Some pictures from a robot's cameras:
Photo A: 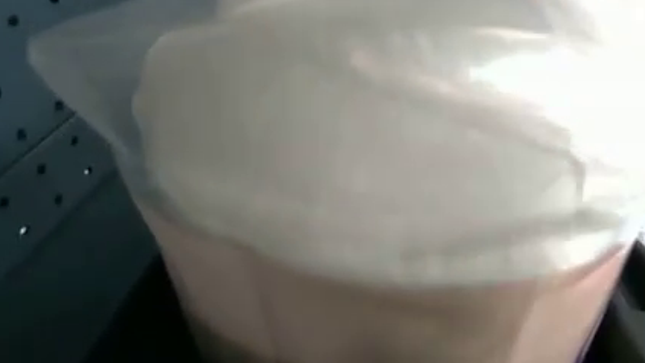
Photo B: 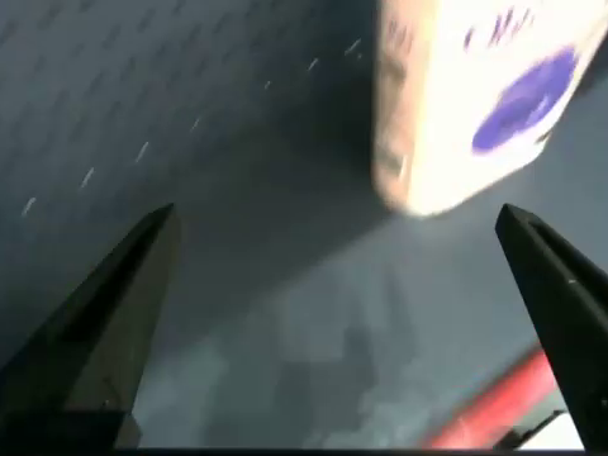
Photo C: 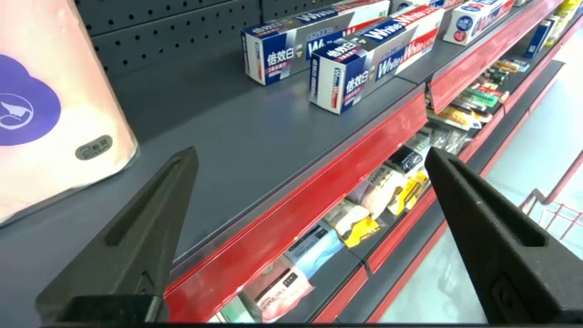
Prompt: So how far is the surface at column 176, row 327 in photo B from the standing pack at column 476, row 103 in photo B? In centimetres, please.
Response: 25.6

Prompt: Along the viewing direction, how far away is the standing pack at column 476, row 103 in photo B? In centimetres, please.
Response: 24.2

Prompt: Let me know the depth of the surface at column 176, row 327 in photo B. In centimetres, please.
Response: 31.3

